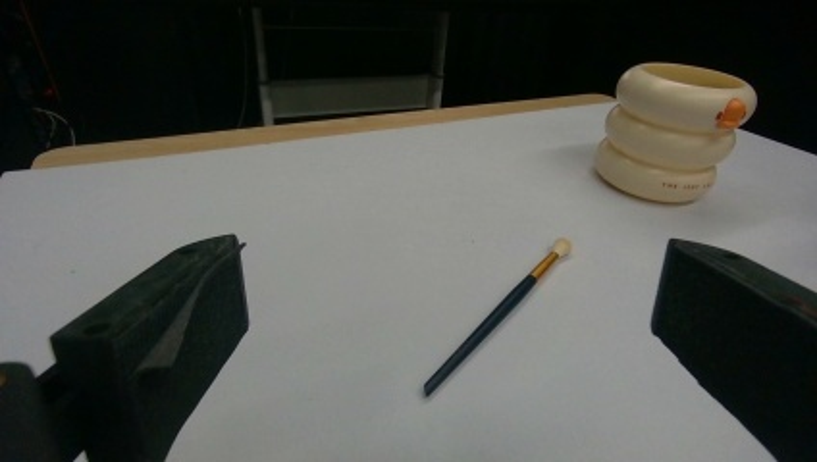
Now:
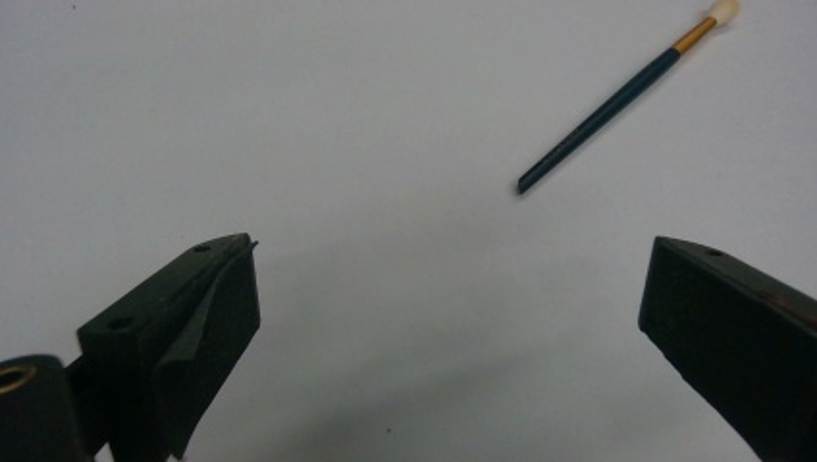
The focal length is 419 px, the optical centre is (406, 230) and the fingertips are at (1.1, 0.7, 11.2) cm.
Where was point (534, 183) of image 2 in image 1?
[437, 387]
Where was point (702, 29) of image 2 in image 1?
[549, 260]
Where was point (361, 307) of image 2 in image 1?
out of view
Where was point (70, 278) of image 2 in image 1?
out of view
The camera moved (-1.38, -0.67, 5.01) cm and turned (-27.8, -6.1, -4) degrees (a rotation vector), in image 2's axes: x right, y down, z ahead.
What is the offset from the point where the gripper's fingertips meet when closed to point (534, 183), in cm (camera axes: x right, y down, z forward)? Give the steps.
Same point in image 1: (437, 387)
Lens distortion: small
Corrected for the turn = (437, 387) rotated by (27.8, 6.1, 4) degrees = (477, 180)
Shift in x = 477 - 534 = -57 px
Pixels from centre = 477 - 406 = 71 px
Depth = (focal length · move right - pixels from centre · move ahead) / shift = (419 · (-1.38) - 71 · 5.01) / (-57) = (-578.22 - 355.71) / (-57) = -933.93 / (-57) = 16.4 cm
Right of the camera = (x - centre x) · depth / focal length = (534 - 406) · 16.4 / 419 = 5.0 cm
Down from the camera = (y - centre y) · depth / focal length = (183 - 230) · 16.4 / 419 = -1.8 cm
From the fingertips = (right, down, depth) - fingertips = (5.0, -1.8, 16.4) - (1.1, 0.7, 11.2) = (3.9, -2.5, 5.2) cm
Between the fingers? no
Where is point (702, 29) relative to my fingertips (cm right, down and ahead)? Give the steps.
Same point in image 1: (549, 260)
Lens distortion: small
Corrected for the turn = (549, 260) rotated by (27.8, 6.1, 4) degrees = (621, 56)
Shift in x = 621 - 702 = -81 px
Pixels from centre = 621 - 406 = 215 px
Depth = (focal length · move right - pixels from centre · move ahead) / shift = (419 · (-1.38) - 215 · 5.01) / (-81) = (-578.22 - 1077.15) / (-81) = -1655.37 / (-81) = 20.4 cm
Right of the camera ≈ 14.5 cm
Down from the camera ≈ -10.0 cm
From the fingertips = (right, down, depth) - fingertips = (14.5, -10.0, 20.4) - (1.1, 0.7, 11.2) = (13.4, -10.7, 9.2) cm
Between the fingers? no
